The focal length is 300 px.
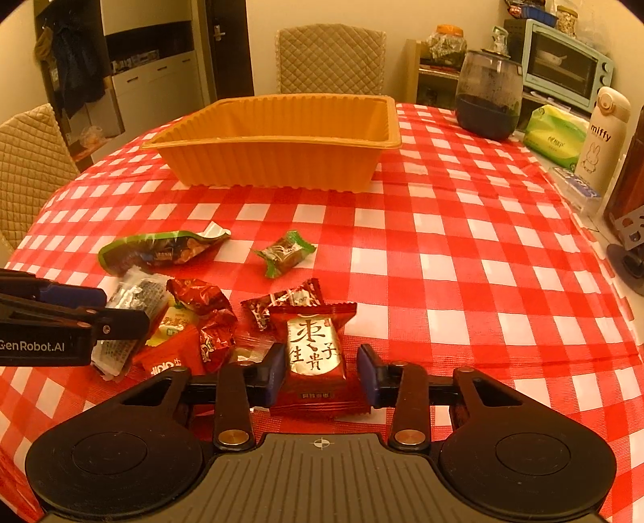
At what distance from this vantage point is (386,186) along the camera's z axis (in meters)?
0.312

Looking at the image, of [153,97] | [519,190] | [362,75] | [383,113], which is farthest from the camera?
[153,97]

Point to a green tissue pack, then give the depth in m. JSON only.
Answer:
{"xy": [557, 134], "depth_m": 0.391}

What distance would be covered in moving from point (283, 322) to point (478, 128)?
1.698ft

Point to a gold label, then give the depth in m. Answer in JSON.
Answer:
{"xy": [316, 354], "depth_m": 0.132}

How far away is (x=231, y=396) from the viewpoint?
7.4 cm

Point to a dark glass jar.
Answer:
(488, 96)

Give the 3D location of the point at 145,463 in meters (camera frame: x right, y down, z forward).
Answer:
(-0.034, 0.036, 0.043)

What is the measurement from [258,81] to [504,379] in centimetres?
161.1

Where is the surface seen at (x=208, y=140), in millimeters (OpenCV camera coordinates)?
(-110, -135, 257)

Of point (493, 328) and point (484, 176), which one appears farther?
point (484, 176)

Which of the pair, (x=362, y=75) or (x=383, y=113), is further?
(x=362, y=75)

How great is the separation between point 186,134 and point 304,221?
0.222 m

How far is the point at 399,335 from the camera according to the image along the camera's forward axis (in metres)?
0.187

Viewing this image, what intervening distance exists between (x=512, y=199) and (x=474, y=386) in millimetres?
315

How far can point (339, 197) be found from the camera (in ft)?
0.976

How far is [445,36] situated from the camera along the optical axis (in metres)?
0.836

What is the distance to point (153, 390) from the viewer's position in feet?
0.247

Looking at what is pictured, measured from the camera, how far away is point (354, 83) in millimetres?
1027

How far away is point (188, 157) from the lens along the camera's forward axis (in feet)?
0.931
